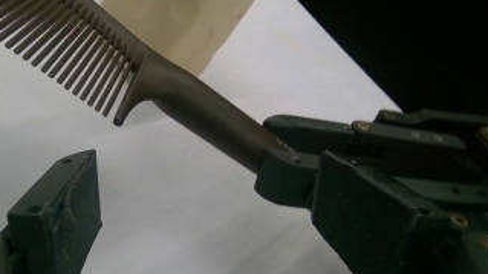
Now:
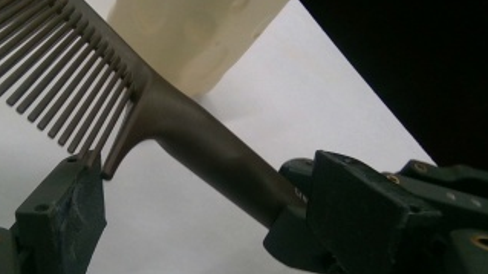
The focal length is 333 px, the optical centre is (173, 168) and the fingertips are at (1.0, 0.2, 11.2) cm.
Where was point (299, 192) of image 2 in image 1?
[280, 140]
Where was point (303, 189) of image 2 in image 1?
[284, 138]
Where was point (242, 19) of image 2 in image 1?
out of view
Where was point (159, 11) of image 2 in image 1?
out of view
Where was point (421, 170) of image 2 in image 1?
[390, 117]
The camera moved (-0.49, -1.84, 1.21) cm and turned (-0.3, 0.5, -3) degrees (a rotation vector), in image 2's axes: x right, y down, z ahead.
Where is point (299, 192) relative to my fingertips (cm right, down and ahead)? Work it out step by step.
Match in image 1: (280, 140)
Lens distortion: small
Corrected for the turn = (280, 140) rotated by (0.3, -0.5, 3) degrees = (278, 144)
Parallax in y = 144 - 192 = -48 px
Pixels from centre = 144 - 168 = -24 px
Depth = (focal length × move down - pixels from centre × move ahead) / parallax = (333 × (-1.84) - (-24) × 1.21) / (-48) = (-612.72 - (-29.04)) / (-48) = -583.68 / (-48) = 12.2 cm
Right of the camera = (x - centre x) × depth / focal length = (299 - 173) × 12.2 / 333 = 4.6 cm
Down from the camera = (y - centre y) × depth / focal length = (192 - 168) × 12.2 / 333 = 0.9 cm
From the fingertips = (right, down, depth) - fingertips = (4.6, 0.9, 12.2) - (1.0, 0.2, 11.2) = (3.6, 0.7, 1.0) cm
If I closed now, would that point be between the fingertips? maybe
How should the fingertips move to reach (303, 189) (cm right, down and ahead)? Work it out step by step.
Match in image 1: (284, 138)
Lens distortion: small
Corrected for the turn = (284, 138) rotated by (0.3, -0.5, 3) degrees = (282, 142)
Parallax in y = 142 - 189 = -47 px
Pixels from centre = 142 - 168 = -26 px
Depth = (focal length × move down - pixels from centre × move ahead) / parallax = (333 × (-1.84) - (-26) × 1.21) / (-47) = (-612.72 - (-31.46)) / (-47) = -581.26 / (-47) = 12.4 cm
Right of the camera = (x - centre x) × depth / focal length = (303 - 173) × 12.4 / 333 = 4.8 cm
Down from the camera = (y - centre y) × depth / focal length = (189 - 168) × 12.4 / 333 = 0.8 cm
From the fingertips = (right, down, depth) - fingertips = (4.8, 0.8, 12.4) - (1.0, 0.2, 11.2) = (3.8, 0.6, 1.2) cm
If I closed now, would that point be between the fingertips? maybe
